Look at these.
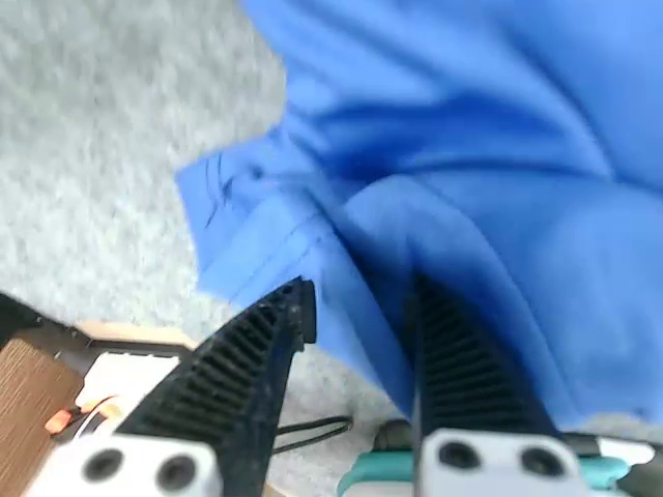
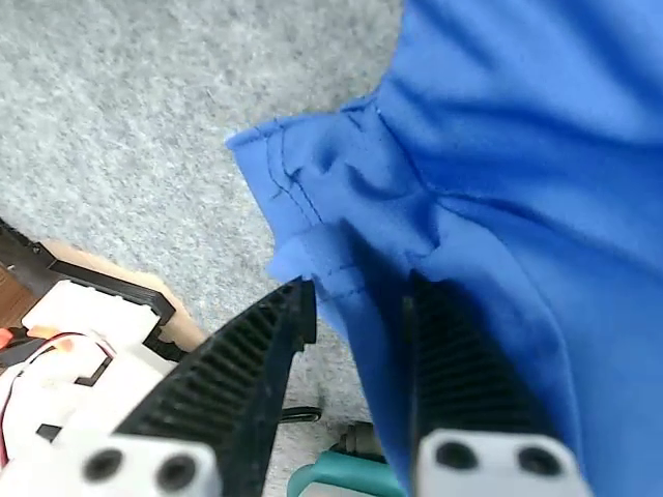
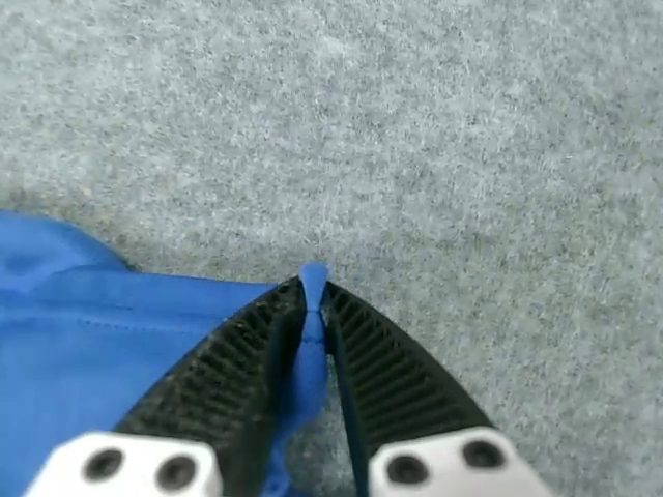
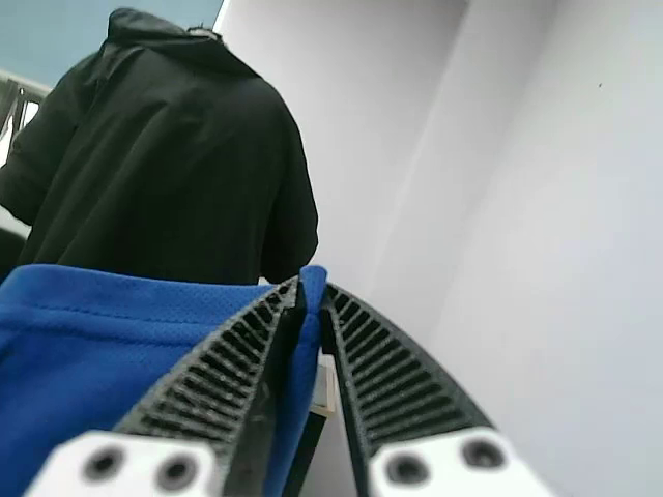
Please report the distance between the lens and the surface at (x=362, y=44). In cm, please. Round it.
150 centimeters

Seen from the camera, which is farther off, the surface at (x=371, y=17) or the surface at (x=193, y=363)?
the surface at (x=371, y=17)

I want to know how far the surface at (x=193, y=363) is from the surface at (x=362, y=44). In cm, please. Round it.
156 centimeters

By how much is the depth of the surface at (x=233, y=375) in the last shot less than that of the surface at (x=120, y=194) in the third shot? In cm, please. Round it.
7 centimeters

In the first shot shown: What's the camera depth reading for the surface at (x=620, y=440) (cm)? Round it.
23 centimeters

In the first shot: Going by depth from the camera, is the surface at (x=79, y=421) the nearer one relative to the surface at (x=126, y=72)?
no

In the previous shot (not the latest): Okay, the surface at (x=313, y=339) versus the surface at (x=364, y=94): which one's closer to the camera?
the surface at (x=313, y=339)

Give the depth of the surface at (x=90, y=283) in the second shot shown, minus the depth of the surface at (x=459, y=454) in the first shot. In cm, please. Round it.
15 centimeters

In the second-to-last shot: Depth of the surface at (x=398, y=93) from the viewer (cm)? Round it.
18 centimeters

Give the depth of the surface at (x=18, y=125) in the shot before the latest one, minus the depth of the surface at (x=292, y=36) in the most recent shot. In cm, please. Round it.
-133 centimeters

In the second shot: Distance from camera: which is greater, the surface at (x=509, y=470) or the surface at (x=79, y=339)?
the surface at (x=79, y=339)

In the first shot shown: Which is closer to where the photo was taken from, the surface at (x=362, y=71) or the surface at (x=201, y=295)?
the surface at (x=362, y=71)

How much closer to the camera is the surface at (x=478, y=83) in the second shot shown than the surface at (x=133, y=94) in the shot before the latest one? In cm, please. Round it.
7 centimeters

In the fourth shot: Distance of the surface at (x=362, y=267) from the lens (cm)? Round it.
148 centimeters

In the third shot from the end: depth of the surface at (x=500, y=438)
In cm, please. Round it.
8 centimeters

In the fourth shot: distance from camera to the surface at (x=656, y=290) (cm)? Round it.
70 centimeters

